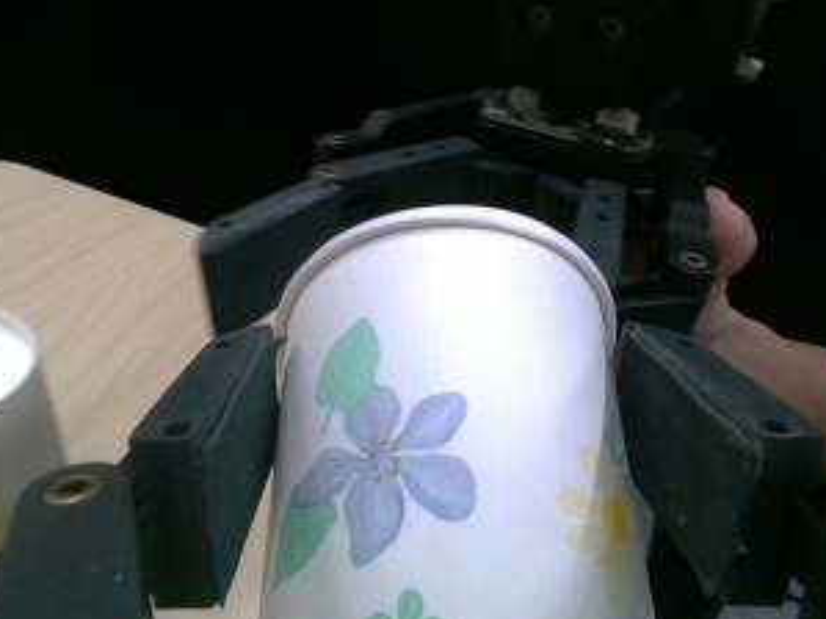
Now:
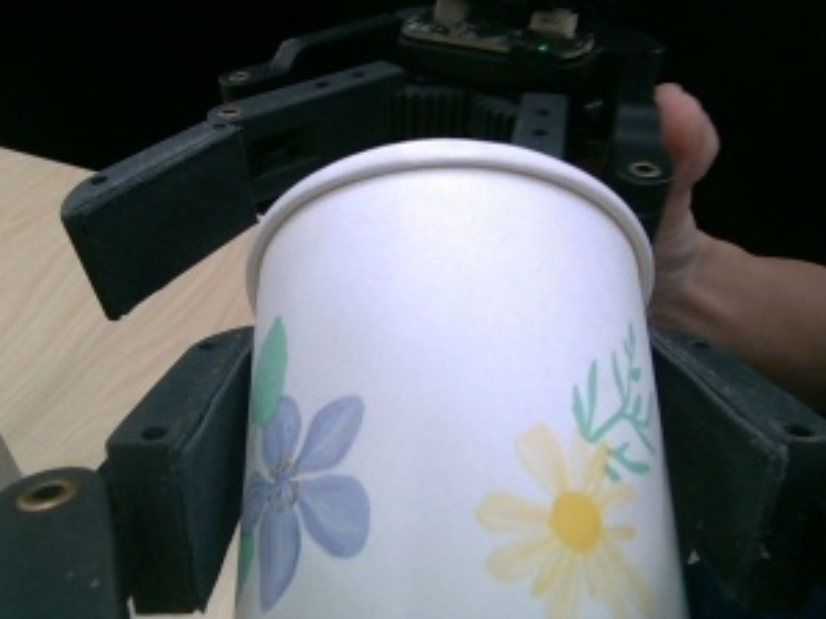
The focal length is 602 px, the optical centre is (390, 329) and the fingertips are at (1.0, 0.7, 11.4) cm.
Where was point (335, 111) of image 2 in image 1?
[418, 178]
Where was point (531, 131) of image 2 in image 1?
[594, 214]
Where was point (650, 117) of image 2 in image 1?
[700, 214]
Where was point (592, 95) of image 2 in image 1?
[645, 184]
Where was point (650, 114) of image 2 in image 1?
[700, 211]
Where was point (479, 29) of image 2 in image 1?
[550, 117]
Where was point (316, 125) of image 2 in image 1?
[400, 189]
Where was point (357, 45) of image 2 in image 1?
[438, 120]
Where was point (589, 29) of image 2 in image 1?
[649, 128]
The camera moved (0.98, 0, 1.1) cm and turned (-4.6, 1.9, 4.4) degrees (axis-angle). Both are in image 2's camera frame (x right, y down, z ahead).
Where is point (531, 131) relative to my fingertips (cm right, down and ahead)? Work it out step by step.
Same point in image 1: (594, 214)
Lens distortion: small
Without the rotation = (594, 214) rotated by (4.6, -1.9, -4.4) degrees = (564, 150)
Disparity in x = 564 − 531 = 33 px
Pixels from centre = 564 − 390 = 174 px
Depth = (focal length × move right − pixels from centre × move ahead) ÷ disparity = (602 × 0.98 − 174 × 1.1) ÷ 33 = (589.96 − 191.4) ÷ 33 = 398.56 ÷ 33 = 12.1 cm
Right of the camera = (x − centre x) × depth ÷ focal length = (531 − 390) × 12.1 ÷ 602 = 2.8 cm
Down from the camera = (y − centre y) × depth ÷ focal length = (131 − 329) × 12.1 ÷ 602 = -4.0 cm
From the fingertips = (right, down, depth) − fingertips = (2.8, -4.0, 12.1) − (1.0, 0.7, 11.4) = (1.8, -4.7, 0.7) cm
Between the fingers? no
